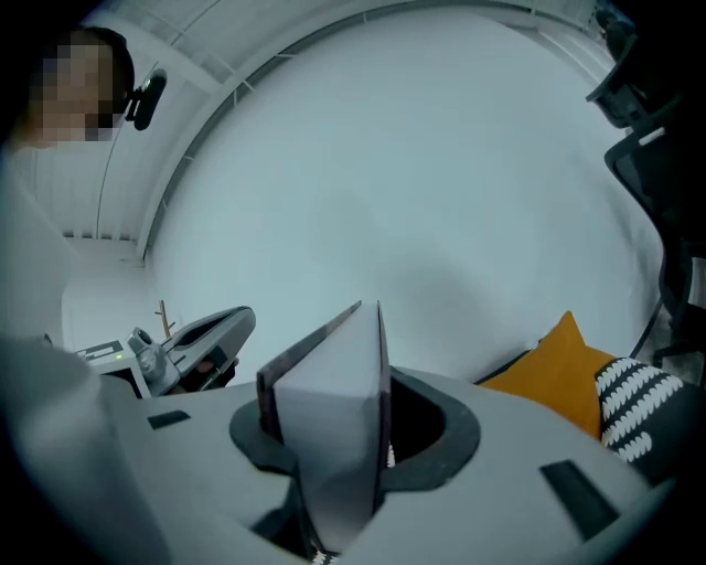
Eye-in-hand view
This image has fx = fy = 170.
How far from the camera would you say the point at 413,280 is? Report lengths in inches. 17.6 in
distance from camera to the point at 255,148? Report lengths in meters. 0.594 m
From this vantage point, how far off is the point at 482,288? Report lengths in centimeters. 39.4 cm
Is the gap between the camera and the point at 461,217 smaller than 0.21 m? no
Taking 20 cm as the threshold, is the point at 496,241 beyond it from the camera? yes
